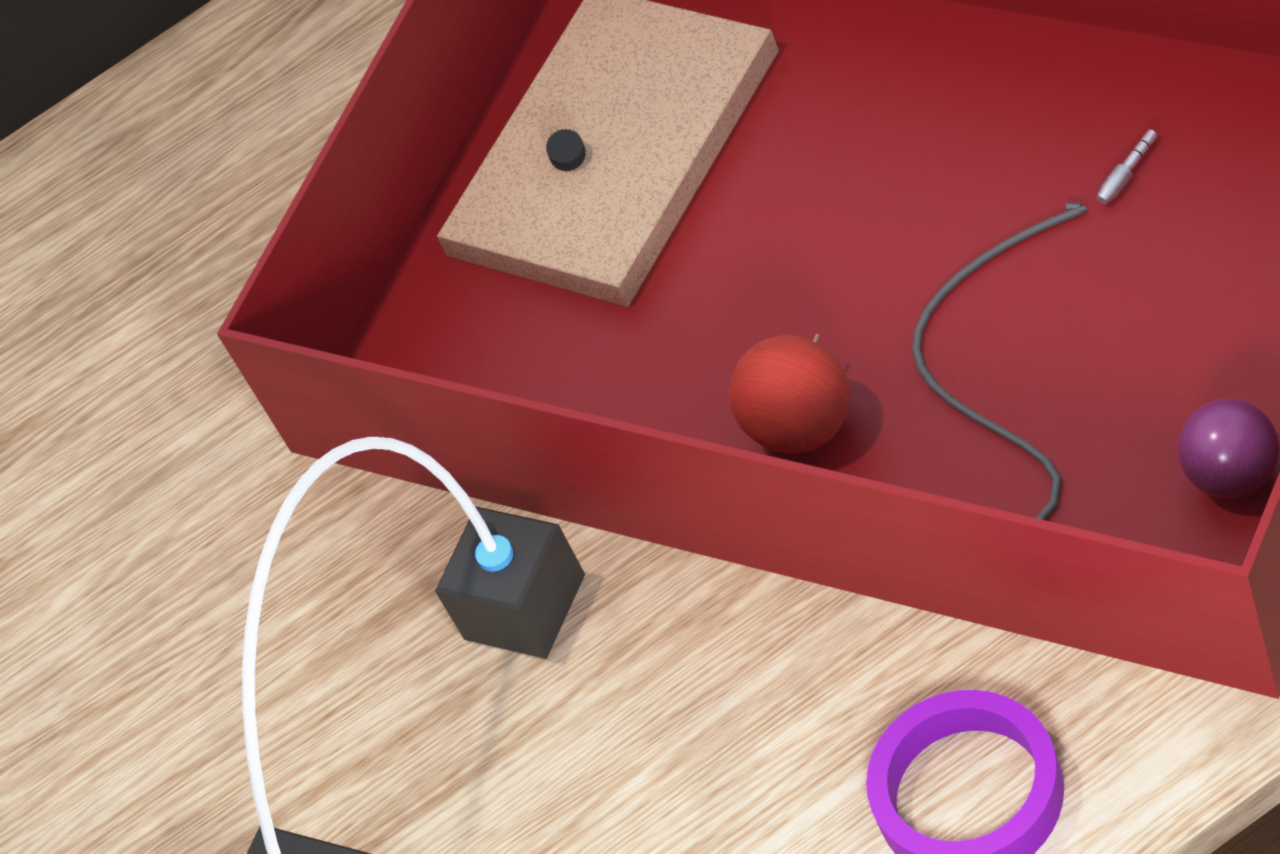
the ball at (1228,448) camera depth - 1.83m
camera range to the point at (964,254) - 2.01m
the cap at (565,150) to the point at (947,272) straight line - 0.24m
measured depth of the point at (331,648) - 1.98m
